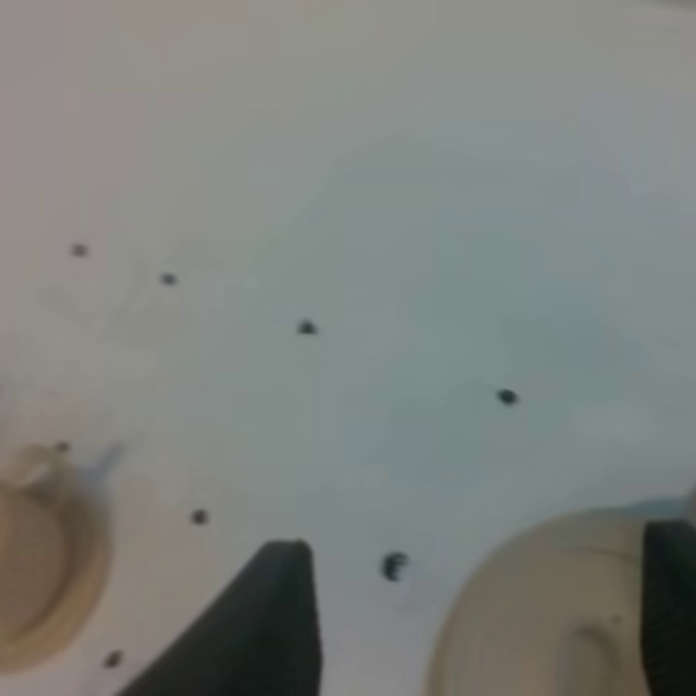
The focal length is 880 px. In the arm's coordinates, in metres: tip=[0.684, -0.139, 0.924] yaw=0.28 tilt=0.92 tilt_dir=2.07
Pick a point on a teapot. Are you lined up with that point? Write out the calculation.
Teapot: at (551, 622)
Where the gripper would land if it went straight down: (551, 679)
Gap right in the image: about 0.001 m
Gap up in the image: about 0.013 m
Image right, in the arm's axes = (cos(yaw), sin(yaw)) = (cos(0.28), sin(0.28)) = (0.961, 0.276)
Image up, in the arm's axes = (-sin(yaw), cos(yaw)) = (-0.276, 0.961)
Move = gap right * image right + gap up * image up = 0.001 * (0.961, 0.276) + 0.013 * (-0.276, 0.961) = (-0.003, 0.013) m
Target = tip + move = (0.684, -0.139) + (-0.003, 0.013) = (0.681, -0.126) m
Distance to move = sqrt((-0.003)^2 + 0.013^2) = 0.013 m
Lined up (within 0.02 m)? 0.013 < 0.02, so yes
